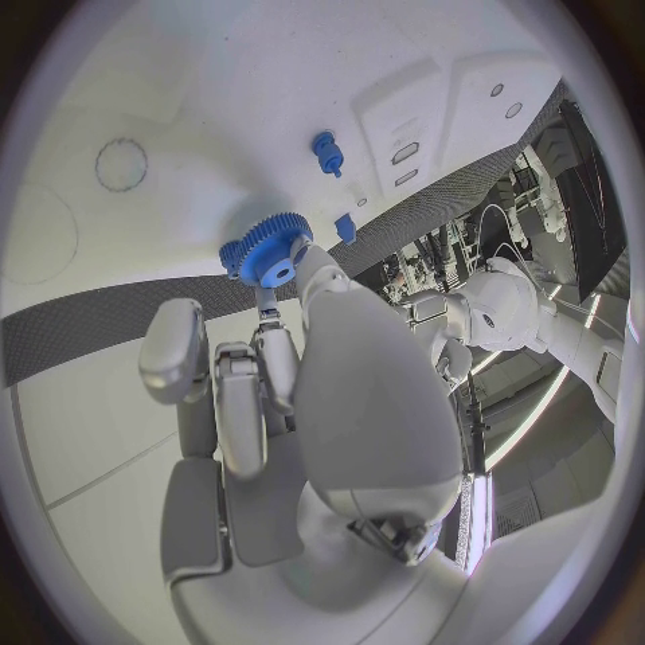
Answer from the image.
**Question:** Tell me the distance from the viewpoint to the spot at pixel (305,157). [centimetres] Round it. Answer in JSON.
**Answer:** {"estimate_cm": 9}

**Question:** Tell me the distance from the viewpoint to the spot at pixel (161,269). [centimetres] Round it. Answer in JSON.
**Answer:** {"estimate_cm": 11}

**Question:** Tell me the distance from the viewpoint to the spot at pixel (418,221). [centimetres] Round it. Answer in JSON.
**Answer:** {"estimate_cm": 33}

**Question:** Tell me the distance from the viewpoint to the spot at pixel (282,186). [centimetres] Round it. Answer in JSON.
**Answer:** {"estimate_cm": 11}

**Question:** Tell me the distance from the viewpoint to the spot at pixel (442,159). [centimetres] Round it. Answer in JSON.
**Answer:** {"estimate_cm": 13}

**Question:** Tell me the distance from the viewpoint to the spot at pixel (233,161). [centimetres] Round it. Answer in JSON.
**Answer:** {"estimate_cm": 7}

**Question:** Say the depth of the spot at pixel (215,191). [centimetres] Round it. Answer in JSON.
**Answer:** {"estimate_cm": 8}

